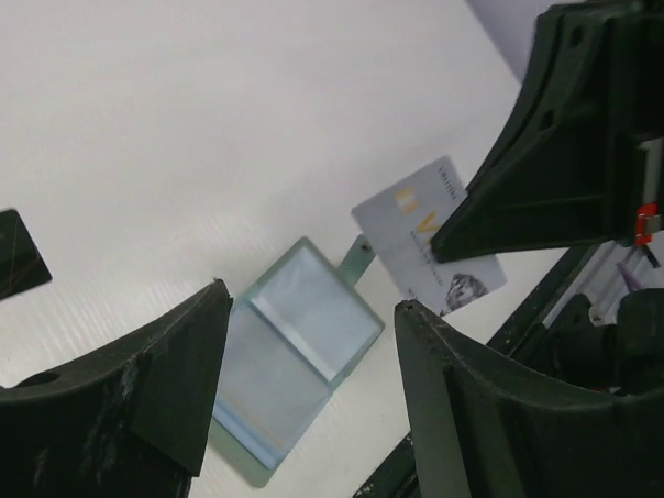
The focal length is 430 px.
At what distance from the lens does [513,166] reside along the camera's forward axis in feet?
0.638

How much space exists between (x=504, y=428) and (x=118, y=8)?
0.421 metres

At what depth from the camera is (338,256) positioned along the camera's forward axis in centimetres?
37.9

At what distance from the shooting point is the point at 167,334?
0.346 ft

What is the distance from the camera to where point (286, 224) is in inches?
14.32

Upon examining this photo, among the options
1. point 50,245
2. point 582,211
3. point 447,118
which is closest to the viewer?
point 582,211

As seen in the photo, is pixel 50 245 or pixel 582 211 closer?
pixel 582 211

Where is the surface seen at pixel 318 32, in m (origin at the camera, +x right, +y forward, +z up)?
(-0.015, 0.461, 0.231)

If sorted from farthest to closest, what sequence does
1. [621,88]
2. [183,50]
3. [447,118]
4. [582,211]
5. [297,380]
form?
1. [447,118]
2. [183,50]
3. [297,380]
4. [582,211]
5. [621,88]

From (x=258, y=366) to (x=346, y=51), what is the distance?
1.153ft

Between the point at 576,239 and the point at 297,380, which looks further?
the point at 297,380

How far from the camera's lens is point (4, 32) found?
304mm

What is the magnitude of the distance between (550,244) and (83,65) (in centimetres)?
34.5

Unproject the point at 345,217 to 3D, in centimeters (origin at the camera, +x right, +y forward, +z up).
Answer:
(1.3, 39.7, 2.9)

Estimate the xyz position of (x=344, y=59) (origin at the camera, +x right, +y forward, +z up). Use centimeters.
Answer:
(1.4, 46.7, 20.4)

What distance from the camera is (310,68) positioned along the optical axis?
438mm

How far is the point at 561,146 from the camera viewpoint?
0.190 metres

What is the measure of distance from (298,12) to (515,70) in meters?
0.362

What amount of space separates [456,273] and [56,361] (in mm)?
240

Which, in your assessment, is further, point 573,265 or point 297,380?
point 573,265

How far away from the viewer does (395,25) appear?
0.533 meters

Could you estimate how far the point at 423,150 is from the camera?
48.0 centimetres

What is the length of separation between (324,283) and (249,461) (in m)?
0.136
